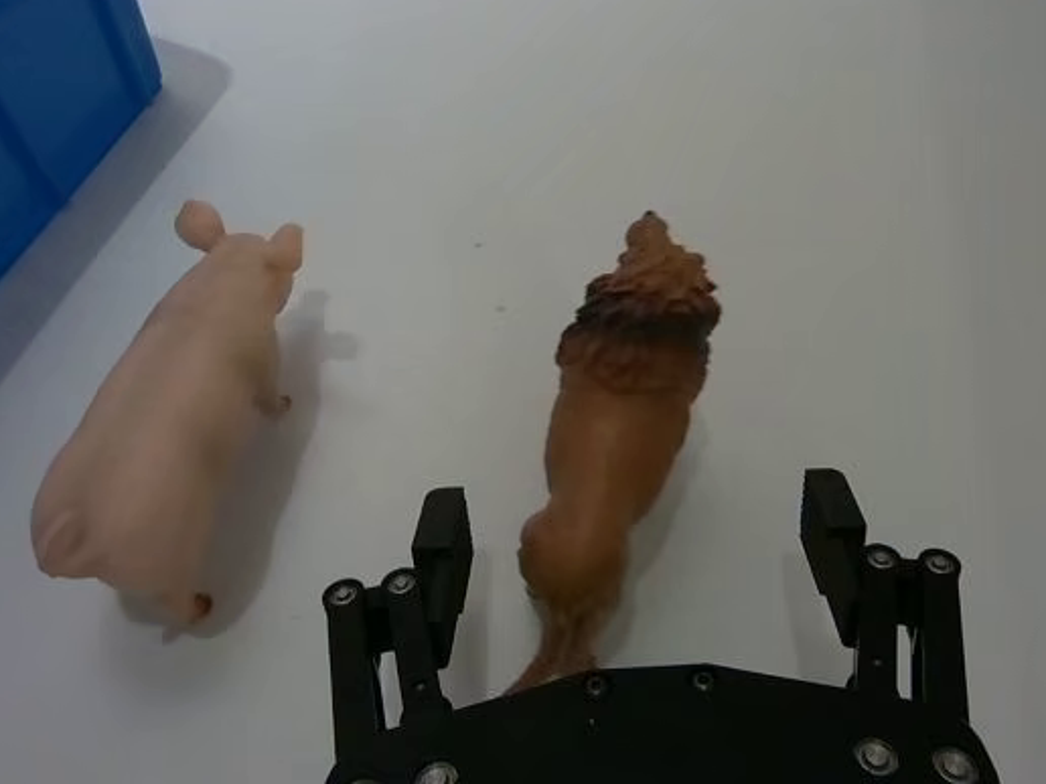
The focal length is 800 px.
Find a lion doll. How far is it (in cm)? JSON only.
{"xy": [621, 422], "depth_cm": 16.6}
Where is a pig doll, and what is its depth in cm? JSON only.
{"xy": [161, 422], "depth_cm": 15.5}
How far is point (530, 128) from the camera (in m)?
0.288
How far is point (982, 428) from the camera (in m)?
0.243
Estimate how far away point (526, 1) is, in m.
0.329
